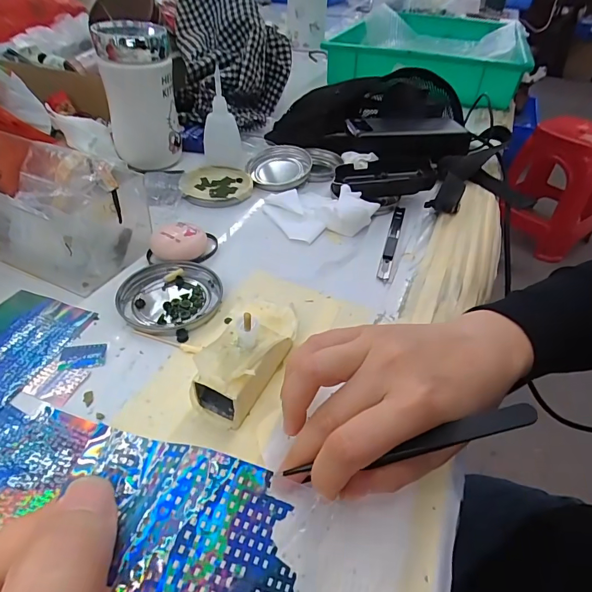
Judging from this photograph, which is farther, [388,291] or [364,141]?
[364,141]

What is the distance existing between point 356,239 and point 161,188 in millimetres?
221

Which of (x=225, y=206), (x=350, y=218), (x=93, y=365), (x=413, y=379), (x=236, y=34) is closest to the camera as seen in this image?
(x=413, y=379)

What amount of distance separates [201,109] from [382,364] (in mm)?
487

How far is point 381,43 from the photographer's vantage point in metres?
1.055

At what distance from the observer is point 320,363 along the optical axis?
8.09 inches

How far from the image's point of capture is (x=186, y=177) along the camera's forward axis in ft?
1.538

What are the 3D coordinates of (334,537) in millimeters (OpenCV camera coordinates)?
(20, 123, 207)

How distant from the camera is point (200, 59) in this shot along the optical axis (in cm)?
54.0

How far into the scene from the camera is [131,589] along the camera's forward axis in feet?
0.334

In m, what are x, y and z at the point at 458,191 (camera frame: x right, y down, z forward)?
(0.179, -0.115, 0.449)

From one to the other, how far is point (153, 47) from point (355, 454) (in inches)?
17.41

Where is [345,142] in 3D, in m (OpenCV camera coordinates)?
(0.063, -0.195, 0.516)

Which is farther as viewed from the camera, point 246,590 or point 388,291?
point 388,291

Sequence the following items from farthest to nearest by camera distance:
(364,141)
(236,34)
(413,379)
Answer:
(236,34)
(364,141)
(413,379)

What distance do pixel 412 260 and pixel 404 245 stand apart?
0.025 m

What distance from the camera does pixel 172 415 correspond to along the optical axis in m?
0.251

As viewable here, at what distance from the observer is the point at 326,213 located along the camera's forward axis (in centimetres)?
40.7

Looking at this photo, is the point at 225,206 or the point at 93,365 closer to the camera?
the point at 93,365

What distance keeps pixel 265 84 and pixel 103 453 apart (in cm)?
60.5

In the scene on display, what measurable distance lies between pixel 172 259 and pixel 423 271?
221 millimetres

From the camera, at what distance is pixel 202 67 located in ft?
1.762

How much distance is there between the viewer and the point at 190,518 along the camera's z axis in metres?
0.113
